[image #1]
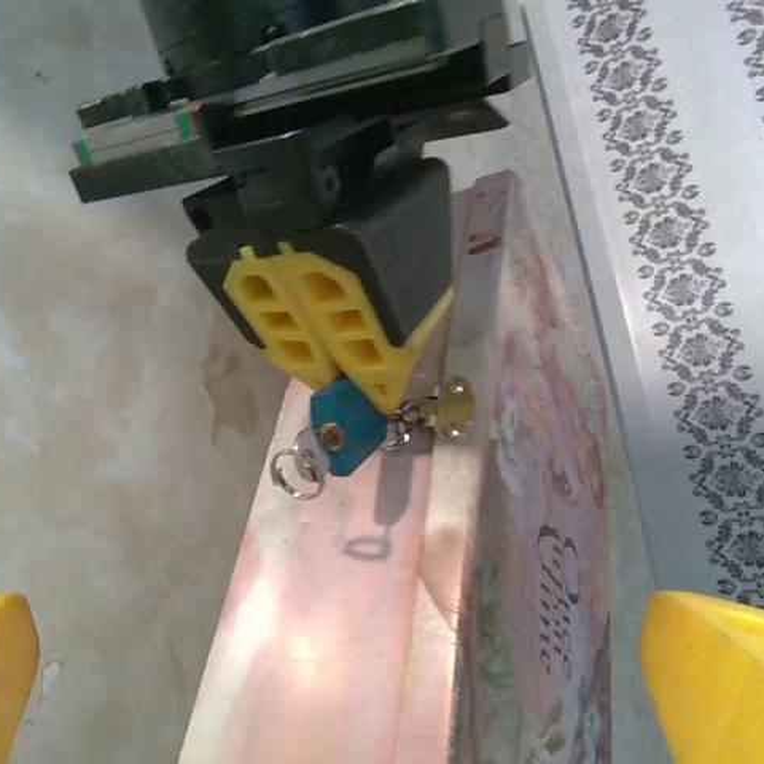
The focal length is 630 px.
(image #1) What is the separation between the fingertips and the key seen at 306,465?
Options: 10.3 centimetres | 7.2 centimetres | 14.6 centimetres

7.2 centimetres

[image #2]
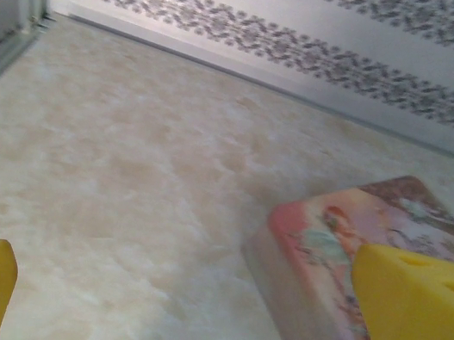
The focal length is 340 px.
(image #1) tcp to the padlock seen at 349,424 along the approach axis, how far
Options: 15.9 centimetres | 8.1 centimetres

8.1 centimetres

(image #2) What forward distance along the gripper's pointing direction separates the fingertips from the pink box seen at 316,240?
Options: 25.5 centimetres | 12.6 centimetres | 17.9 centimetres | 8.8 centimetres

17.9 centimetres

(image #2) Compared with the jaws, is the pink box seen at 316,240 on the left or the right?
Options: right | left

right

